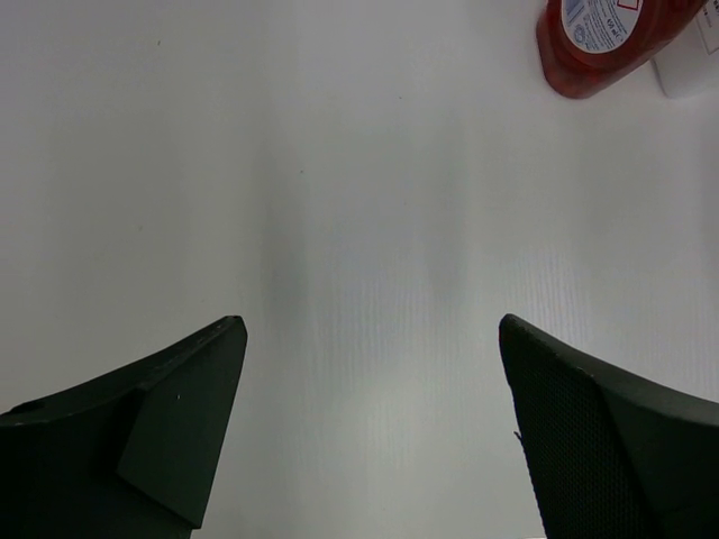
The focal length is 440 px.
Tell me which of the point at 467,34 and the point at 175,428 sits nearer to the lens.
point at 175,428

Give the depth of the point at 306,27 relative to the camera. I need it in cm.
35.1

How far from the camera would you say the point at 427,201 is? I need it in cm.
34.8

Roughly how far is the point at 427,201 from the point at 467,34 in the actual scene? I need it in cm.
13.9

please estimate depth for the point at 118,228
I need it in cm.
35.1

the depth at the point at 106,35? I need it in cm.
35.3

